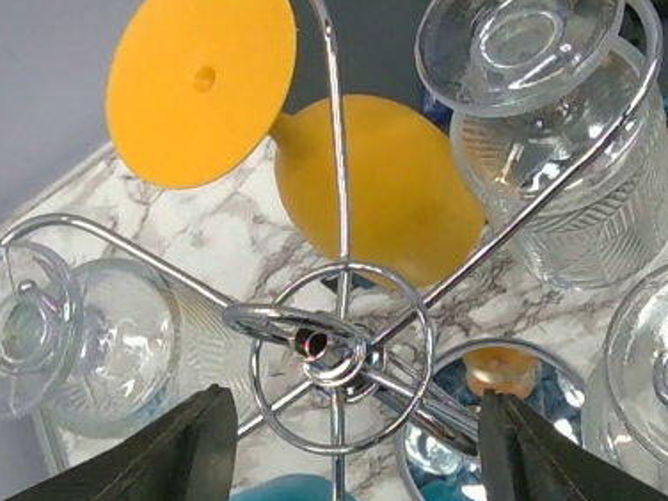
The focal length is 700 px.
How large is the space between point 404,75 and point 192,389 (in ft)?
1.228

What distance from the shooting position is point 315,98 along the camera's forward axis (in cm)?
57.6

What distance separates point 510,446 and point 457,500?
0.397 m

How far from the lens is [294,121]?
0.886 feet

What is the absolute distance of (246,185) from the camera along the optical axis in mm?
632

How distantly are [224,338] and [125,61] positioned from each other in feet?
0.333

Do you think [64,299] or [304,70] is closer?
[64,299]

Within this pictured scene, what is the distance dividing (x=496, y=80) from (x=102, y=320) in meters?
0.157

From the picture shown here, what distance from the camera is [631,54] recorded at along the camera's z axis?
178 millimetres

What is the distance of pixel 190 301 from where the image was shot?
10.42 inches

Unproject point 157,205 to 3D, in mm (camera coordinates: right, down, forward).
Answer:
(-162, -40, 662)

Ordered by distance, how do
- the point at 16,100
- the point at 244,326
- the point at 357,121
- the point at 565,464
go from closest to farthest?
the point at 565,464 < the point at 244,326 < the point at 357,121 < the point at 16,100

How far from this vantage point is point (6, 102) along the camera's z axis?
2.106 ft

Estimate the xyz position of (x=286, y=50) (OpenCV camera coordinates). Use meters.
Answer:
(-0.013, -0.058, 0.211)

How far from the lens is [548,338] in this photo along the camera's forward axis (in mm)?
490

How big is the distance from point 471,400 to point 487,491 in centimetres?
35.8

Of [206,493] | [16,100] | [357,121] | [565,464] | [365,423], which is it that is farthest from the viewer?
[16,100]

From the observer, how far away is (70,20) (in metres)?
0.608

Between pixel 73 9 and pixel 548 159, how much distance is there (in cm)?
51.7

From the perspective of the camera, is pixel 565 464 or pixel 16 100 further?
pixel 16 100

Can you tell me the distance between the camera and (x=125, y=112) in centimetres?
24.0

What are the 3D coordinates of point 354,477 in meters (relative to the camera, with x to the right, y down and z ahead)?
(0.015, 0.170, 0.509)

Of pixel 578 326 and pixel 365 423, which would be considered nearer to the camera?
pixel 578 326
